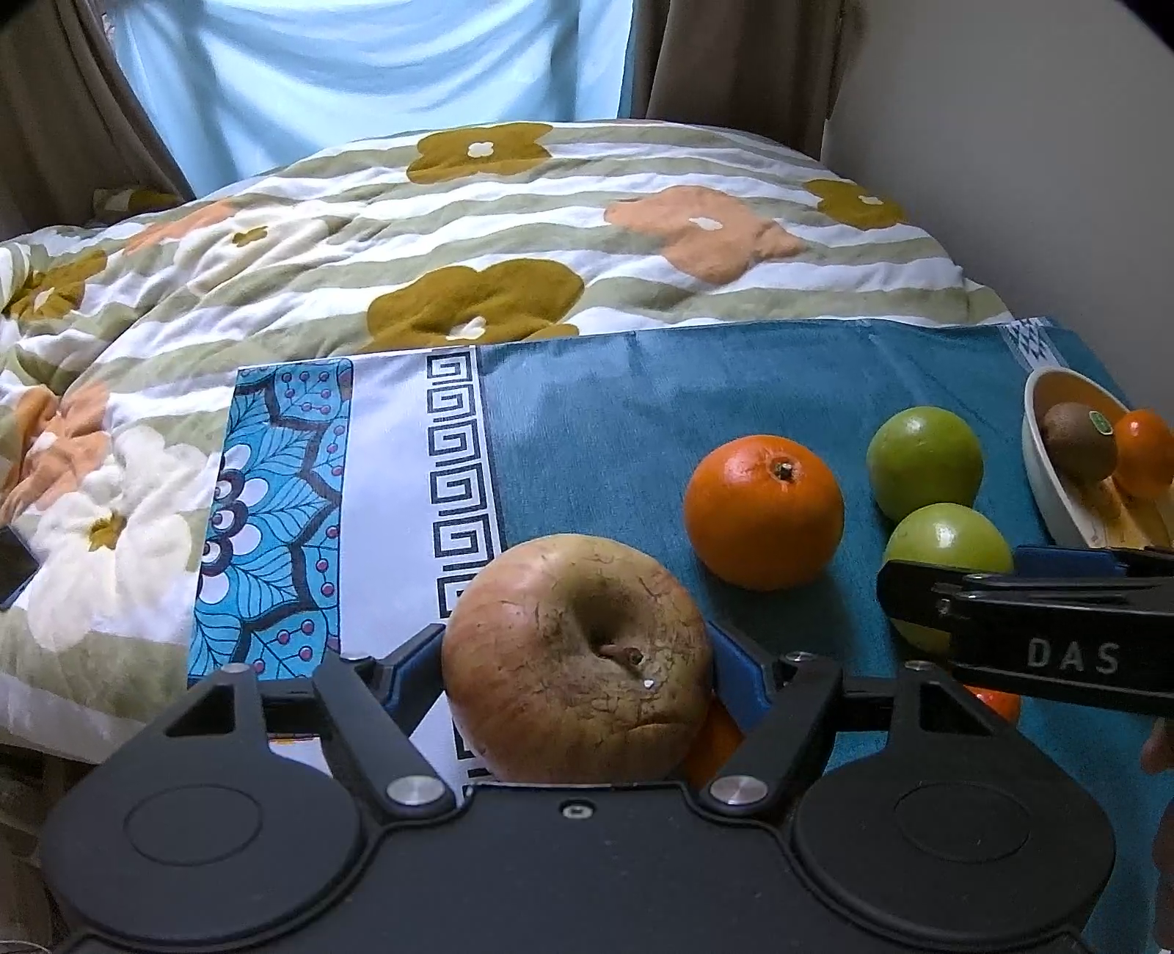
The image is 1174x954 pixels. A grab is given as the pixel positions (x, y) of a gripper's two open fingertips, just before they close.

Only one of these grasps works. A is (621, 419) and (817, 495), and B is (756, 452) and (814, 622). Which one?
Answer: B

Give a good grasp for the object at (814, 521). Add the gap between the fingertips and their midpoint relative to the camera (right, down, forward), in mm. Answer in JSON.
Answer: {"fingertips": [[663, 481], [845, 587]], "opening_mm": 80, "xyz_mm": [65, 9, 194]}

